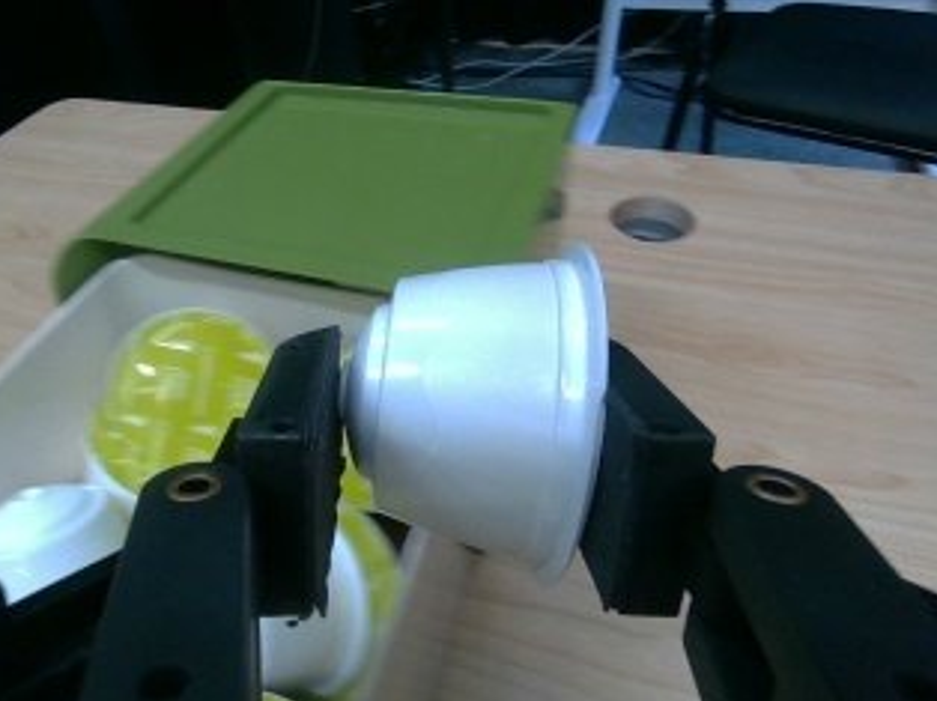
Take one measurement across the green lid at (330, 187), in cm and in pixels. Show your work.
True span ≈ 14.3 cm
Endpoints: (130, 191), (554, 183)
Span in pixels = √((554 − 130)² + (191 − 183)²) = 424 px
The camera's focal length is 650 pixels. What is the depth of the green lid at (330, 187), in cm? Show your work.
Distance from the camera = focal length × true span / span in pixels = 650 × 14.3 / 424 = 21.9 cm
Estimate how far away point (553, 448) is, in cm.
7.8
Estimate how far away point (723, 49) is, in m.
0.954
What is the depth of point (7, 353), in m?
0.368
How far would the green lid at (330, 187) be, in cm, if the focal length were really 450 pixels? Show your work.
Distance from the camera = focal length × true span / span in pixels = 450 × 14.3 / 424 = 15.2 cm
